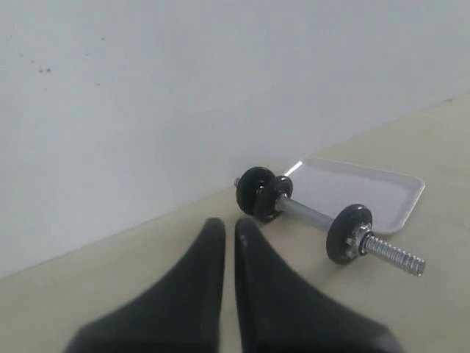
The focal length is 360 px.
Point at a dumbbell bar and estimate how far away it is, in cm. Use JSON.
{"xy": [263, 193], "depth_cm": 58.0}
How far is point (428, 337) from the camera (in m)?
0.392
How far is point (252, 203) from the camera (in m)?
0.589
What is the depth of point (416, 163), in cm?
71.4
